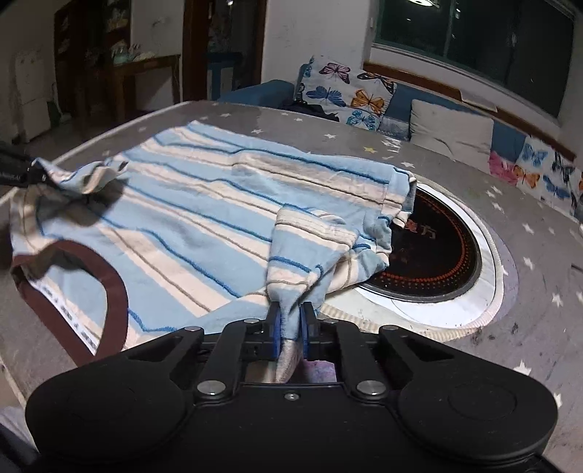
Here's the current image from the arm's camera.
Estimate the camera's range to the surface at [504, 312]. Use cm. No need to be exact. 21 centimeters
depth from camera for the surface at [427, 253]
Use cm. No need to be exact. 27 centimeters
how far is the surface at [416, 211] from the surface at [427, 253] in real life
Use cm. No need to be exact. 8 centimeters
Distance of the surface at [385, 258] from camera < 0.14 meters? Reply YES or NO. NO
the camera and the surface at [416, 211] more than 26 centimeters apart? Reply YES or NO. YES
